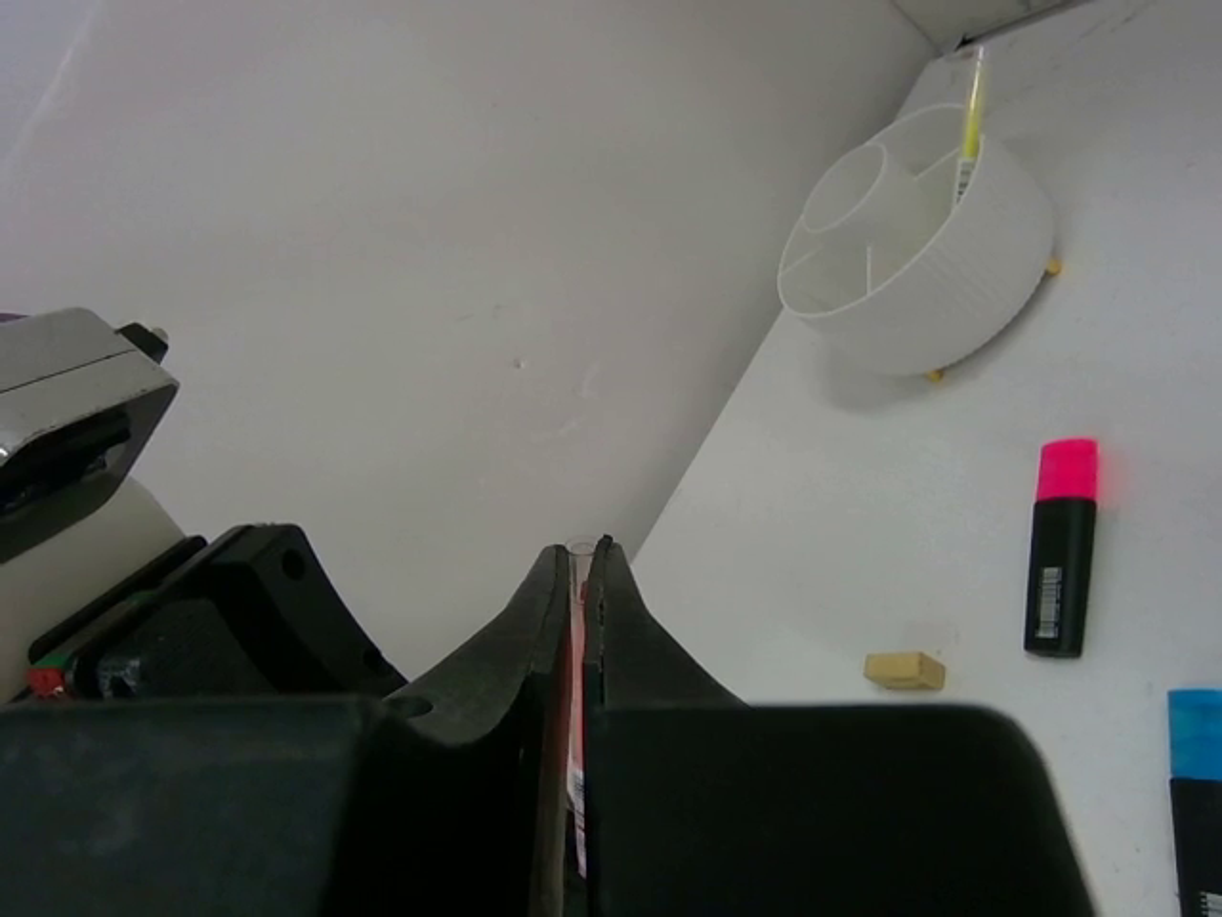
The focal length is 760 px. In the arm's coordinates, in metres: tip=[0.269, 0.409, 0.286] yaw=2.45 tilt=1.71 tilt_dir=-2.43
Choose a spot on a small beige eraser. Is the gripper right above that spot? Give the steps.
Small beige eraser: pixel (892, 669)
Going straight down, the gripper lands at: (1219, 914)
Offset right in the picture ≈ -0.069 m
Offset up in the picture ≈ 0.129 m
Picture right, in the arm's axes = (cos(yaw), sin(yaw)) = (cos(2.45), sin(2.45)) = (-0.770, 0.638)
Picture up, in the arm's axes = (-sin(yaw), cos(yaw)) = (-0.638, -0.770)
Move = offset right × picture right + offset up × picture up = -0.069 × (-0.770, 0.638) + 0.129 × (-0.638, -0.770) = (-0.029, -0.143) m
Goal = tip + move = (0.269, 0.409) + (-0.029, -0.143) = (0.240, 0.266) m
Length of the move = √((-0.029)² + (-0.143)²) = 0.146 m
Lined up (within 0.02 m)? 0.146 ≥ 0.02, so no
